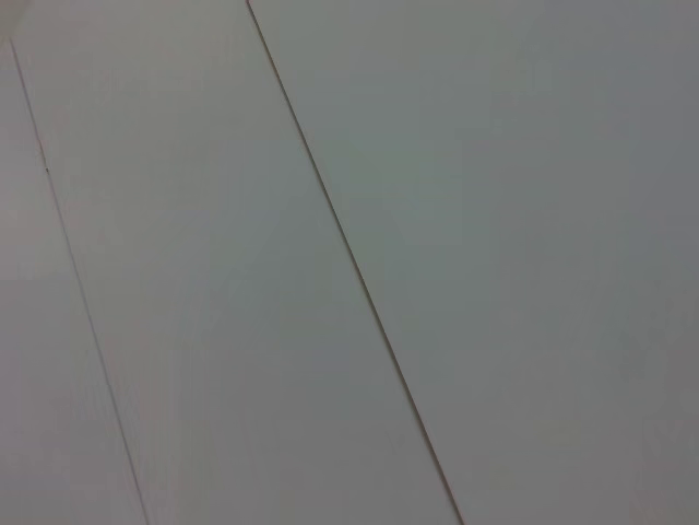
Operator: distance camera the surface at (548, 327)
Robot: 0.45 m
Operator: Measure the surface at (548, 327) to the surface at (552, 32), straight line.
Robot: 0.20 m
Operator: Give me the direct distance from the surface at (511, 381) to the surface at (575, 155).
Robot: 0.16 m
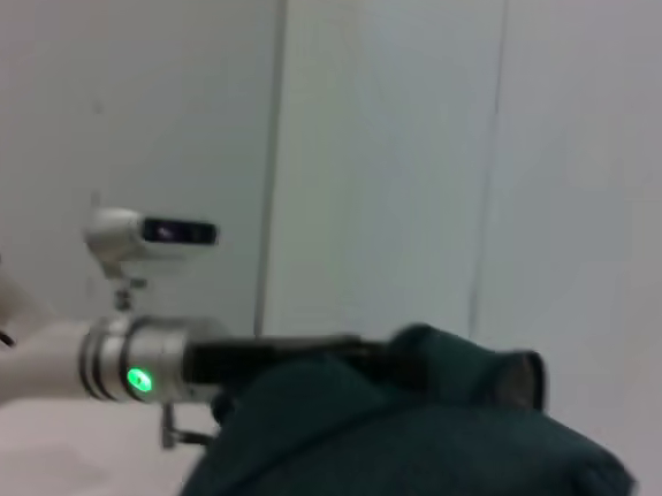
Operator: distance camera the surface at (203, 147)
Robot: 1.51 m
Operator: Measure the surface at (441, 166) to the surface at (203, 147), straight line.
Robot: 0.75 m
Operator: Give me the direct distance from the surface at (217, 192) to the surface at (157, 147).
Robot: 0.16 m
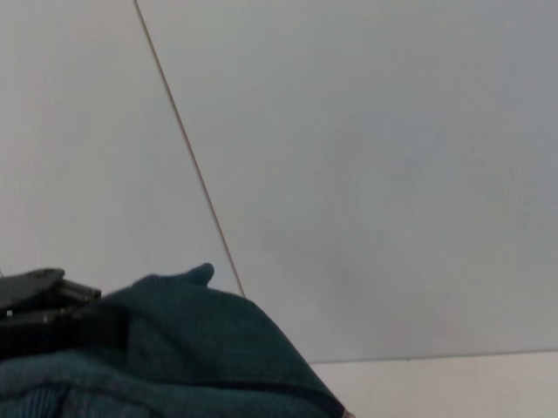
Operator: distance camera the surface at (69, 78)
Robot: 0.54 m
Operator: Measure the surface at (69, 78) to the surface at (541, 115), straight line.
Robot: 0.44 m
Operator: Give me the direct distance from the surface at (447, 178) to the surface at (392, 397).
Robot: 0.18 m
